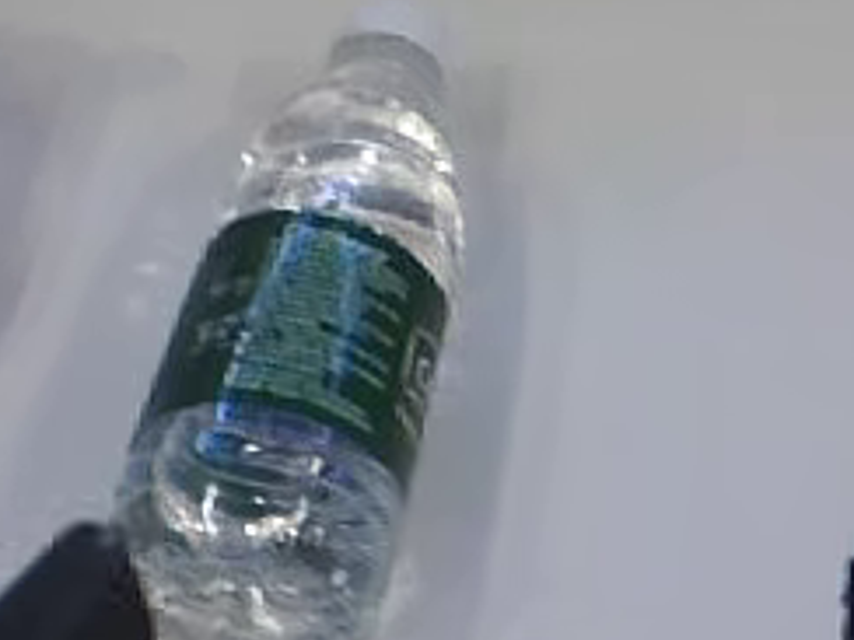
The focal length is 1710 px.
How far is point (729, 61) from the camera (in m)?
0.50
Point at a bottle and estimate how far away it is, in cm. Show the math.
Location: (271, 463)
Edges: (185, 307), (437, 365)
Span in the image = sqrt((437 - 185)^2 + (365 - 307)^2) = 259 px
True span: about 5.7 cm
Depth = focal length * true span / span in the image = 1710 * 5.7 / 259 = 37.6 cm
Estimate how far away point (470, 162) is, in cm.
47.7
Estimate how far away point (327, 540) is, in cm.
34.3
